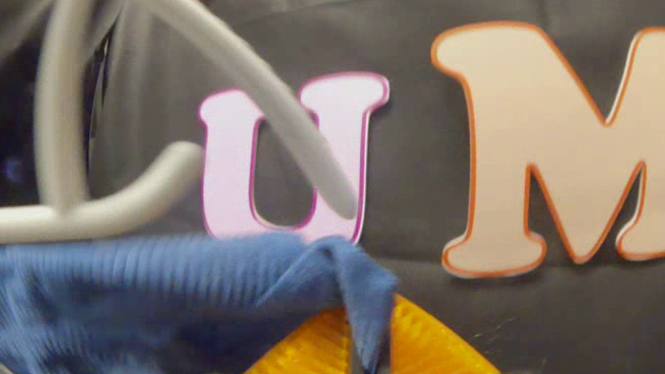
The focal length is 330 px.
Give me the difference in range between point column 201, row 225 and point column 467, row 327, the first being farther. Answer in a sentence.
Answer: The depth of point column 201, row 225 exceeds that of point column 467, row 327 by 14.1 centimetres.
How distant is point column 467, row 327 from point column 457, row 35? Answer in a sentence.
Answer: The Euclidean distance from point column 457, row 35 to point column 467, row 327 measures 38.2 centimetres.
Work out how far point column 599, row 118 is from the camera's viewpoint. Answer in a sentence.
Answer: The camera is separated from point column 599, row 118 by 24.2 centimetres.
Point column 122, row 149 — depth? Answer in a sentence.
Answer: Point column 122, row 149 has a depth from the camera of 55.1 centimetres.
